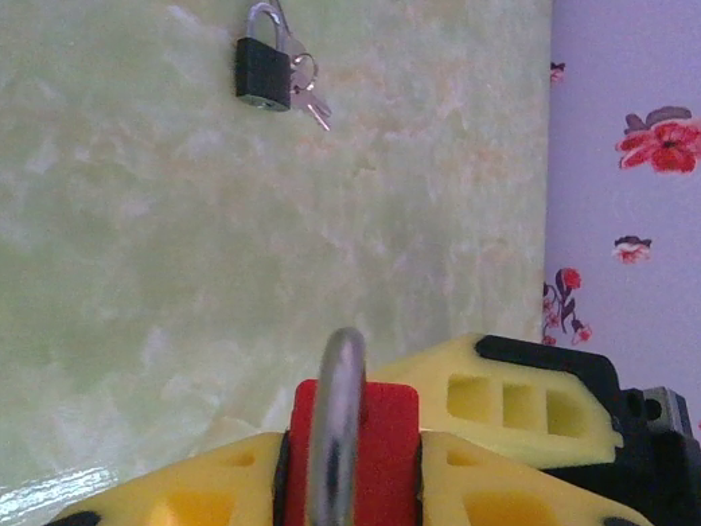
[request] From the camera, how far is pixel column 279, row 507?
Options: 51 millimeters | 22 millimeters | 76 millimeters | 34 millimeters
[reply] 76 millimeters
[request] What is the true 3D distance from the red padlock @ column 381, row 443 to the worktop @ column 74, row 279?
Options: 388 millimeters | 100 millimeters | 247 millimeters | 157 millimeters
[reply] 157 millimeters
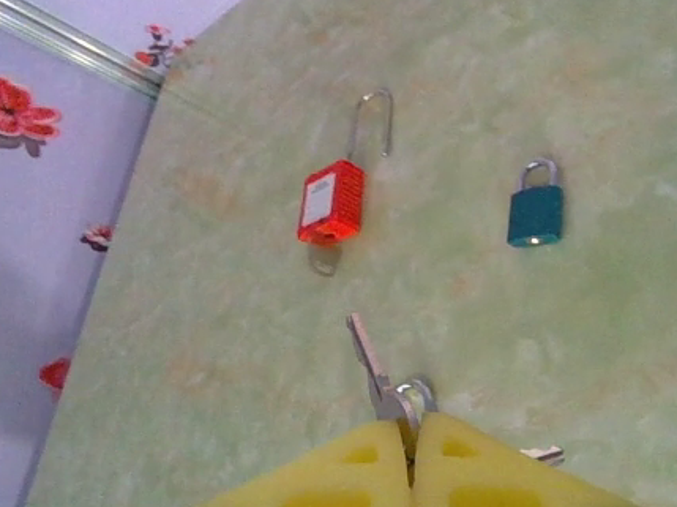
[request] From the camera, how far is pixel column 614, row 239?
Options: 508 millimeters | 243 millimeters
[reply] 243 millimeters
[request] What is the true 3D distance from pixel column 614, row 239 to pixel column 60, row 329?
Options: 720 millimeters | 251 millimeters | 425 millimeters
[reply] 720 millimeters
